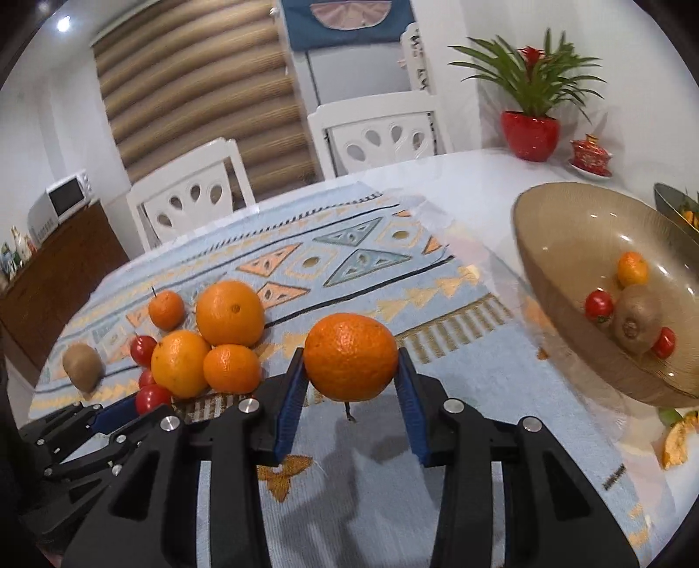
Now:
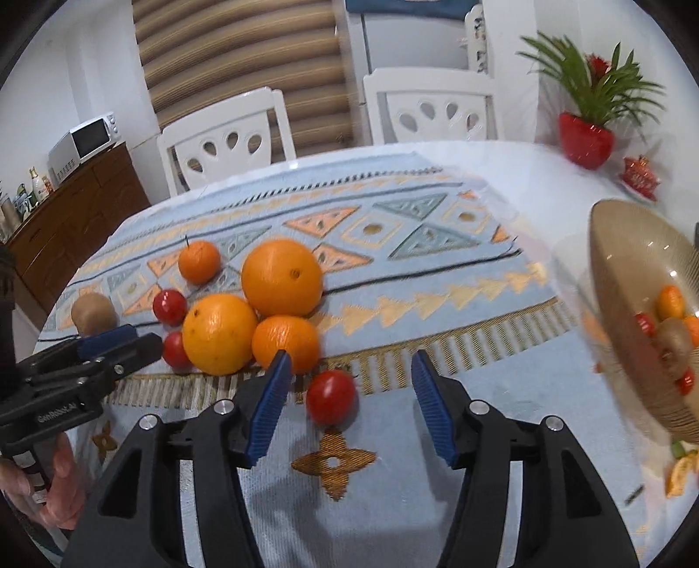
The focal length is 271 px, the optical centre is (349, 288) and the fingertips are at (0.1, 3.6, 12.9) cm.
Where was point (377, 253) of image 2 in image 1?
[314, 283]
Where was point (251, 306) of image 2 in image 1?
[205, 340]
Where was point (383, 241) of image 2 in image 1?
[320, 271]
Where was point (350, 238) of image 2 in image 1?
[291, 273]
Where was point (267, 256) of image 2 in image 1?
[213, 295]
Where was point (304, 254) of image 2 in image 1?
[246, 292]
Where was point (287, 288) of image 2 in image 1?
[230, 321]
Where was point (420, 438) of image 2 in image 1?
[352, 441]
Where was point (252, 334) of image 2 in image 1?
[202, 361]
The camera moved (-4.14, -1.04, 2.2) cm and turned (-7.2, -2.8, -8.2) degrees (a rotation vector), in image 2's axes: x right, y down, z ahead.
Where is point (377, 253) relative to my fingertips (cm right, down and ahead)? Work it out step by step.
In image 1: (314, 283)
Lens distortion: small
Without the rotation = (314, 283) rotated by (7.2, 2.8, 8.2) degrees = (331, 245)
Disparity in x = 331 - 377 = -46 px
Pixels from centre = 331 - 349 = -18 px
Depth = (focal length * move right - pixels from centre * move ahead) / disparity = (271 * (-4.14) - (-18) * 2.2) / (-46) = (-1121.94 - (-39.6)) / (-46) = -1082.34 / (-46) = 23.5 cm
Right of the camera = (x - centre x) * depth / focal length = (377 - 349) * 23.5 / 271 = 2.4 cm
Down from the camera = (y - centre y) * depth / focal length = (253 - 288) * 23.5 / 271 = -3.0 cm
Offset = (right, down, depth) - fingertips = (2.4, -3.0, 23.5) - (0.1, 3.6, 12.9) = (2.3, -6.6, 10.6) cm
Between the fingers? no
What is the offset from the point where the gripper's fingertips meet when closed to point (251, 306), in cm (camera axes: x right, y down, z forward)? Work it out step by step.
In image 1: (205, 340)
Lens distortion: too large to triangulate
Estimated depth: about 17.4 cm
Right of the camera: about -6.6 cm
Down from the camera: about 1.2 cm
Offset = (right, down, depth) - fingertips = (-6.6, 1.2, 17.4) - (0.1, 3.6, 12.9) = (-6.7, -2.4, 4.5) cm
Between the fingers? no
